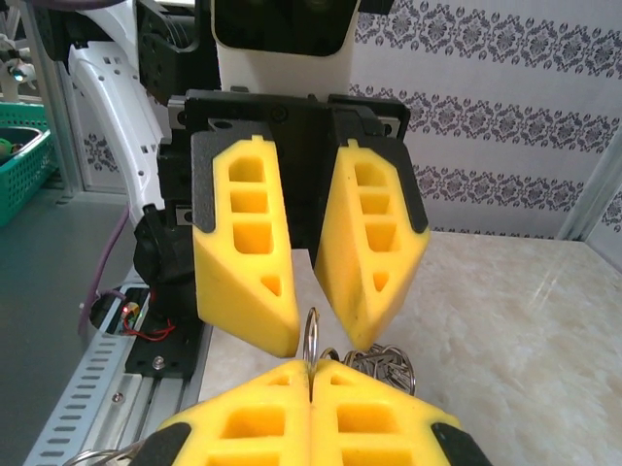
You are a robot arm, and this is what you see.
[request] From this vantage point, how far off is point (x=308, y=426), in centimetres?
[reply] ~6.3 cm
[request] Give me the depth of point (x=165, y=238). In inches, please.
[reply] ~15.0 in
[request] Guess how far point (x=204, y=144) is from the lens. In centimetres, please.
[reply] ~11.7 cm
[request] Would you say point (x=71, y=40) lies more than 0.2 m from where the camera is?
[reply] Yes
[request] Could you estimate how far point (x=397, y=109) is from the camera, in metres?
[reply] ~0.160 m
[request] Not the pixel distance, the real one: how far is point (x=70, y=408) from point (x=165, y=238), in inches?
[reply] ~7.2 in
